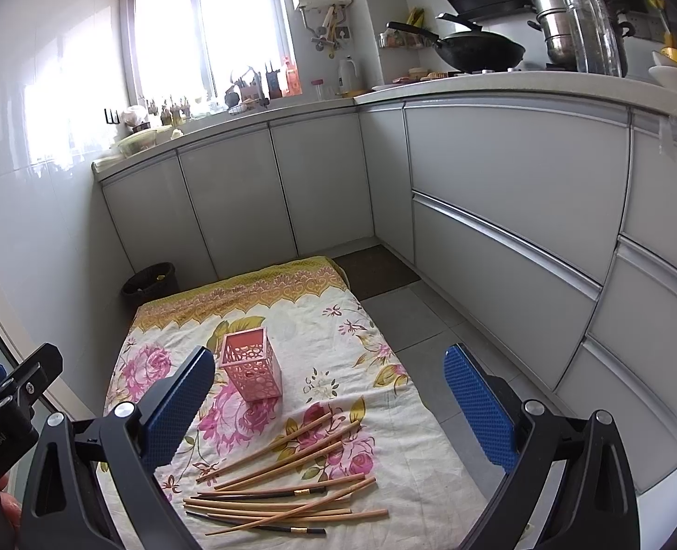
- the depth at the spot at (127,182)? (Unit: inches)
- 36.9 in.
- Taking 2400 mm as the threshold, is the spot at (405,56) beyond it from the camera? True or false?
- False.
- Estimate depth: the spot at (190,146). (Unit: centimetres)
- 97.8 cm.
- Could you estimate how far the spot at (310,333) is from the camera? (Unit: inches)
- 22.7 in.
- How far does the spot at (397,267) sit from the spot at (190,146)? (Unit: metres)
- 1.064 m.
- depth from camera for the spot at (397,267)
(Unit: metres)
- 1.321 m.
